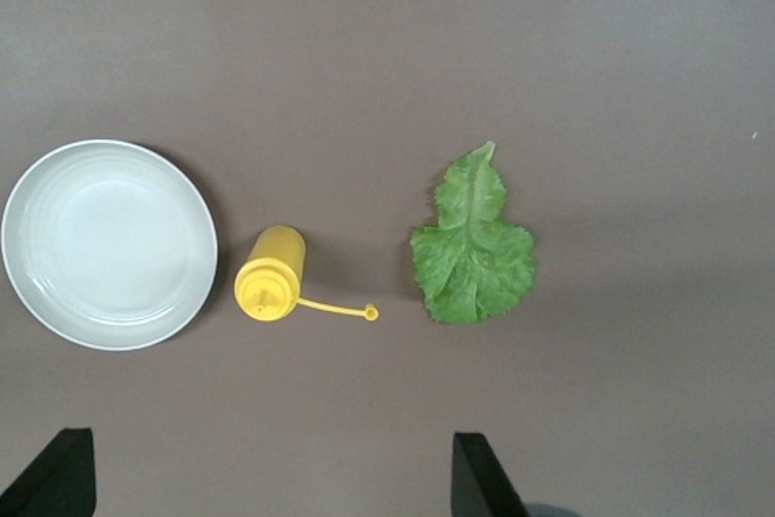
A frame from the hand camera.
If a box is put right beside the lettuce leaf on its left-hand side in the picture, is it horizontally closer to the yellow squeeze bottle at 268,284 than the lettuce leaf is?
yes
Sideways bump of the lettuce leaf with the gripper: trailing edge is left or right, camera view?
left
Of the two sideways gaps around the yellow squeeze bottle at 268,284, is the gap to the left border the larger one?
no
